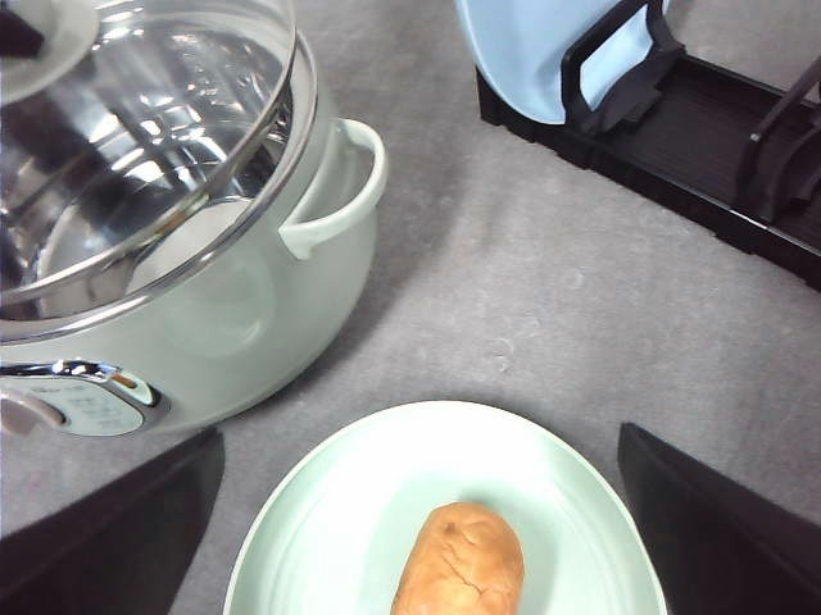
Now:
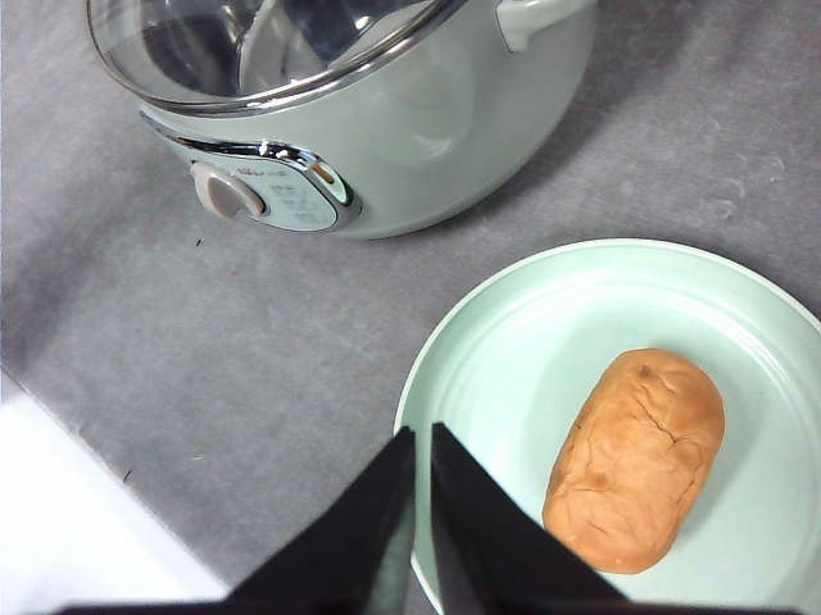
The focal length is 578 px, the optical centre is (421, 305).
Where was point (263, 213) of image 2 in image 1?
[63, 424]
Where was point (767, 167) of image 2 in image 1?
[527, 325]
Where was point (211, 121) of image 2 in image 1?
[4, 347]
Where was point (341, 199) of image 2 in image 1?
[147, 401]
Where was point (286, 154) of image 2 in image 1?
[83, 370]
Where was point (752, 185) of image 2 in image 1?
[518, 341]
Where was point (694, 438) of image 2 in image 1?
[497, 587]
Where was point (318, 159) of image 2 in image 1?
[118, 369]
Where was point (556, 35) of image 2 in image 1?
[336, 241]
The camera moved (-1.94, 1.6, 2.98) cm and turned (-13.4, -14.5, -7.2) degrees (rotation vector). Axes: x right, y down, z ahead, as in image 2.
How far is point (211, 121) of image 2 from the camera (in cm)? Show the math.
Match in image 1: (4, 347)
Lens distortion: small
With the camera's turn undone = (4, 347) rotated by (13.4, 14.5, 7.2) degrees = (196, 175)
Shift in y = 175 - 121 = 54 px
Pixels from centre = 175 - 305 = -130 px
Depth = (focal length * move down - pixels from centre * move ahead) / shift = (578 * 1.6 - (-130) * 2.98) / 54 = (924.8 - (-387.4)) / 54 = 1312.2 / 54 = 24.3 cm
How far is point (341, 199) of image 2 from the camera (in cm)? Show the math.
Match in image 1: (147, 401)
Lens distortion: small
With the camera's turn undone = (147, 401) rotated by (13.4, 14.5, 7.2) degrees = (310, 239)
Shift in y = 239 - 199 = 40 px
Pixels from centre = 239 - 305 = -66 px
Depth = (focal length * move down - pixels from centre * move ahead) / shift = (578 * 1.6 - (-66) * 2.98) / 40 = (924.8 - (-196.68)) / 40 = 1121.48 / 40 = 28.0 cm
